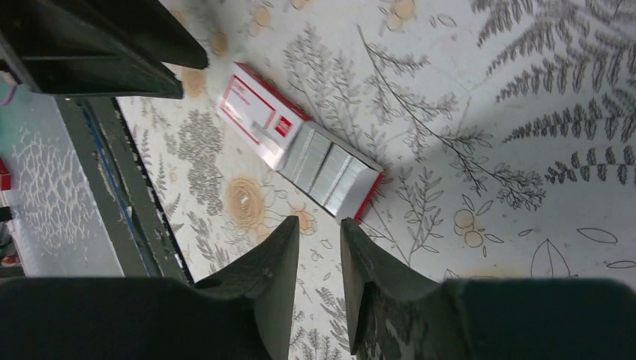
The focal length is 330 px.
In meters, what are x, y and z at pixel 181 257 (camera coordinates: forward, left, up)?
(0.305, 0.131, -0.070)

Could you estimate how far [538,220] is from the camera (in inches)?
5.41

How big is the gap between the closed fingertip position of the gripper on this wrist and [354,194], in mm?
35

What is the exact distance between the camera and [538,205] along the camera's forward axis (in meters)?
0.14

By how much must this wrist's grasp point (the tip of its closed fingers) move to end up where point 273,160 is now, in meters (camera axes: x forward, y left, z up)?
(0.052, 0.029, 0.032)

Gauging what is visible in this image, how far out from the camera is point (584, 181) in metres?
0.13

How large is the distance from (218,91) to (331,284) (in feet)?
0.52

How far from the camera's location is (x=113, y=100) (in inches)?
13.05

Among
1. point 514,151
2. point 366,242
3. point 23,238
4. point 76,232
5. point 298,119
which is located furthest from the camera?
point 23,238

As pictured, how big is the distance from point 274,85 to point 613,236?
185 millimetres

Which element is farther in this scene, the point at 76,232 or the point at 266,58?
the point at 76,232

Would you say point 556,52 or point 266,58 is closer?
point 556,52

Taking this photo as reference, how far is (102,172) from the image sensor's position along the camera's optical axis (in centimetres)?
35.8

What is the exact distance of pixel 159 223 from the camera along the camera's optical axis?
0.32 meters

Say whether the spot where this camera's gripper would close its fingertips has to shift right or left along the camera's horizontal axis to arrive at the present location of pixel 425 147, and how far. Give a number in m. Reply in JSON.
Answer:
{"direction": "right", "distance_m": 0.052}

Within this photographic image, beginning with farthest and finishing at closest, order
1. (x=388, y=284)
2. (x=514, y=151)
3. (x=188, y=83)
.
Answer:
(x=188, y=83) → (x=514, y=151) → (x=388, y=284)

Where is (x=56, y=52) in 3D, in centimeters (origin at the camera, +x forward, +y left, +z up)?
(17.6, 14.5, 7.2)

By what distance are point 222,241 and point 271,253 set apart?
18.3cm

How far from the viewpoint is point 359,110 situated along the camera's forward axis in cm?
17.6

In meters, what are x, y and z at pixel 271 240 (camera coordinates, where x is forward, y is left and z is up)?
(0.110, 0.017, -0.019)

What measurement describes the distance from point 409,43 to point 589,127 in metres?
0.08

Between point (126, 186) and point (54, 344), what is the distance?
36.2 centimetres

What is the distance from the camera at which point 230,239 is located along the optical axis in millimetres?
258

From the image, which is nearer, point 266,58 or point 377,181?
point 377,181

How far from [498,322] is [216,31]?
0.25 m

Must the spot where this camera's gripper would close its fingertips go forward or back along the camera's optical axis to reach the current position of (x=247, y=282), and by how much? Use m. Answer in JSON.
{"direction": "back", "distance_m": 0.076}

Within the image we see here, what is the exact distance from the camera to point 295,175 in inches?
7.74
